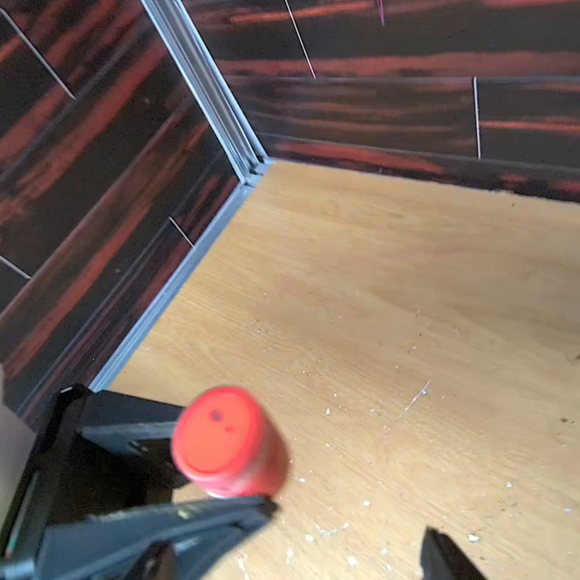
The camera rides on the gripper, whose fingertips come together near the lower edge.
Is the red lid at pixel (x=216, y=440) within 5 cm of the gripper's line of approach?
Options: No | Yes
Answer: Yes
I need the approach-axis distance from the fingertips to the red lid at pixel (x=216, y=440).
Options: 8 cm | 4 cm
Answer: 4 cm
